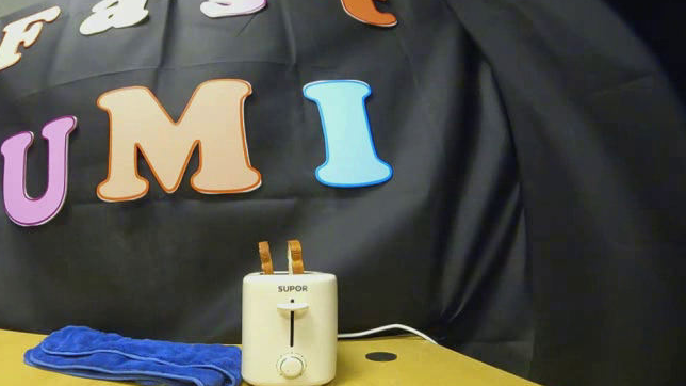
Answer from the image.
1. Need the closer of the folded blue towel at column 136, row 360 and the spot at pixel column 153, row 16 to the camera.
folded blue towel at column 136, row 360
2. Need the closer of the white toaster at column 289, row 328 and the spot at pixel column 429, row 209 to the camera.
white toaster at column 289, row 328
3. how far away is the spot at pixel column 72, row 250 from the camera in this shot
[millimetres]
597
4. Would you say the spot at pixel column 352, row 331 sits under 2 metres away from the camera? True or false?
true
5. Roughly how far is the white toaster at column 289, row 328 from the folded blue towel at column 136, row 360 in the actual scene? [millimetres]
228
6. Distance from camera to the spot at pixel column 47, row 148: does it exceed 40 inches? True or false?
false
